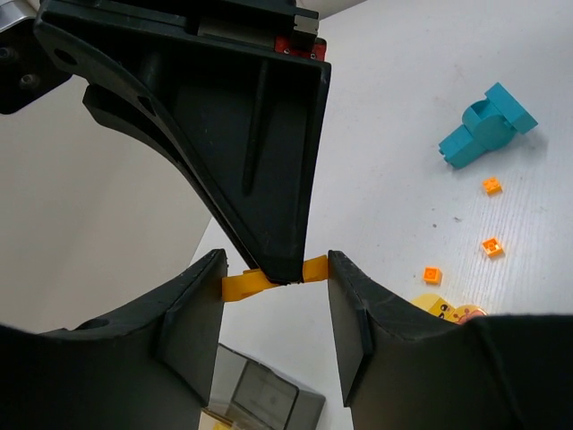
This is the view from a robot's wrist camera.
depth at the surface at (x=310, y=150)	13 cm.
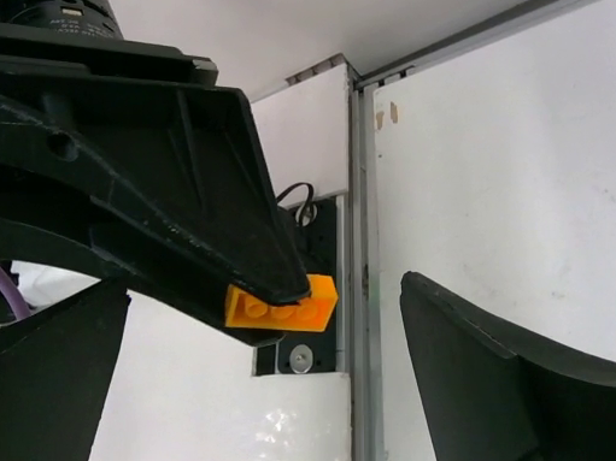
depth at the surface at (x=334, y=360)	49 cm.
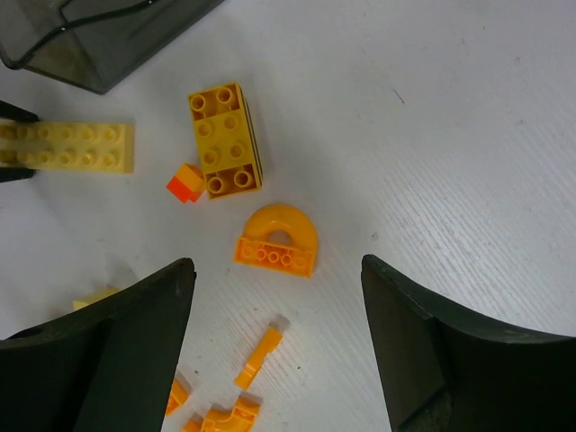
depth at the surface at (x=350, y=407)	22 cm.
